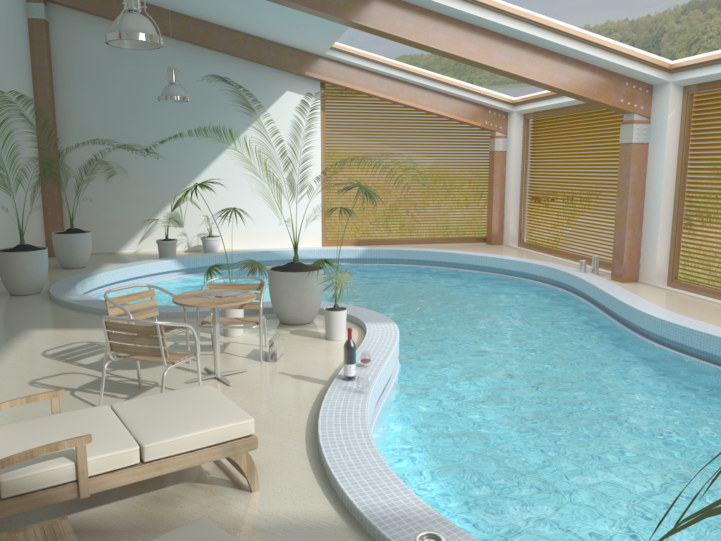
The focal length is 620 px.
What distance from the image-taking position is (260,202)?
542 inches

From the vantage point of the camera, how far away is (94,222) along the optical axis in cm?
1309

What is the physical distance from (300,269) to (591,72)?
5.49 metres

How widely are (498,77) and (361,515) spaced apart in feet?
59.5

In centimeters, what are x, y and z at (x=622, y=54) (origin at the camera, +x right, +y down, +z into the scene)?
(371, -306, 886)

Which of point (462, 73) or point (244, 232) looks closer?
point (244, 232)

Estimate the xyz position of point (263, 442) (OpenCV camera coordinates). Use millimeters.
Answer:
(-647, 1150, 4171)

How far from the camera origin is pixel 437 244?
14.8 meters

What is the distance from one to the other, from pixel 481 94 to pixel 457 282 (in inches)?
186

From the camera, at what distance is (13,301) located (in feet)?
28.1

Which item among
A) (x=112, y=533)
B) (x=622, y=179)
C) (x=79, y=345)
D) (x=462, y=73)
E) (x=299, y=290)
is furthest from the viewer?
(x=462, y=73)

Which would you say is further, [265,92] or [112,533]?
[265,92]

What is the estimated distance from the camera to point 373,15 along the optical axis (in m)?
8.46

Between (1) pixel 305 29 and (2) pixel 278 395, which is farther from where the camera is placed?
(1) pixel 305 29

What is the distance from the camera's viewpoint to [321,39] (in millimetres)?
11775

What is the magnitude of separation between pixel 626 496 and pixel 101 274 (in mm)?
8801

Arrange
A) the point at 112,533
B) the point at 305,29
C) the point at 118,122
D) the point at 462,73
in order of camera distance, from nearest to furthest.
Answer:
the point at 112,533
the point at 305,29
the point at 118,122
the point at 462,73

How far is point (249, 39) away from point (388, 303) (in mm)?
6769

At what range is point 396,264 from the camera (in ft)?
44.2

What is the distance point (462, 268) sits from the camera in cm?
1293

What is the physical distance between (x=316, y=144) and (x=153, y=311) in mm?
8601

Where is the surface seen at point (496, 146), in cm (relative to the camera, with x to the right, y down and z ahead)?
(314, -286, 1439)

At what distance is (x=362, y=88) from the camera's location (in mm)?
13523
